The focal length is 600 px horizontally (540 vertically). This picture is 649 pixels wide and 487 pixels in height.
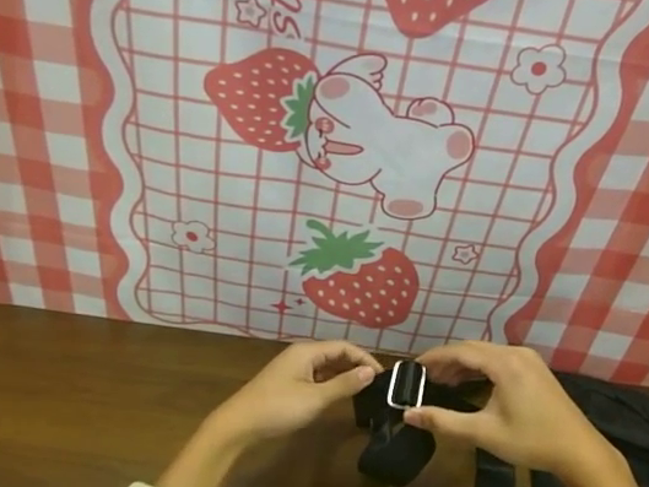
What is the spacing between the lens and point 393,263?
2.081ft

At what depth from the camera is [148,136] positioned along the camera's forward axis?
1.923 feet

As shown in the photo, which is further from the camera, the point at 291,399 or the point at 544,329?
the point at 544,329

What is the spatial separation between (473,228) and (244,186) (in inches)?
9.28

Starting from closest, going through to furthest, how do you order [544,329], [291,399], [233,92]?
1. [291,399]
2. [233,92]
3. [544,329]

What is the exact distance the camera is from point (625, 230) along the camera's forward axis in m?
0.591

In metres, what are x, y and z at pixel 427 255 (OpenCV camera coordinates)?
(0.109, 0.013, 0.621)

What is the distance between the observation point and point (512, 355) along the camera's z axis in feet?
1.407

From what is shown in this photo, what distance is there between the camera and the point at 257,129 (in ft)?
1.863

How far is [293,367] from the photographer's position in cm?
49.3

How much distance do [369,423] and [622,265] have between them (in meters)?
0.323

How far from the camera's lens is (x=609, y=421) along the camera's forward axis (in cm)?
58.7

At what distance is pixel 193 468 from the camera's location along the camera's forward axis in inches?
17.14

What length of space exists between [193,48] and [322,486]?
45.6 cm

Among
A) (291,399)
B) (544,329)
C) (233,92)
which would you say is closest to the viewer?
(291,399)

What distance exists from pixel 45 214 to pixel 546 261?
54.5 centimetres

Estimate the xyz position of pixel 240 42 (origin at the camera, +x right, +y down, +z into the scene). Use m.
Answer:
(-0.072, -0.194, 0.521)

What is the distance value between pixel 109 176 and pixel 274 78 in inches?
8.44

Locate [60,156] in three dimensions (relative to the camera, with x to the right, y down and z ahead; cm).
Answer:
(-26.5, -9.8, 61.9)

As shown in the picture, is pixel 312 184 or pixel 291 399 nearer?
pixel 291 399

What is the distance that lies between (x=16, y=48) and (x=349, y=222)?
35.3 cm

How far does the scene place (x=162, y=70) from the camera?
21.28 inches
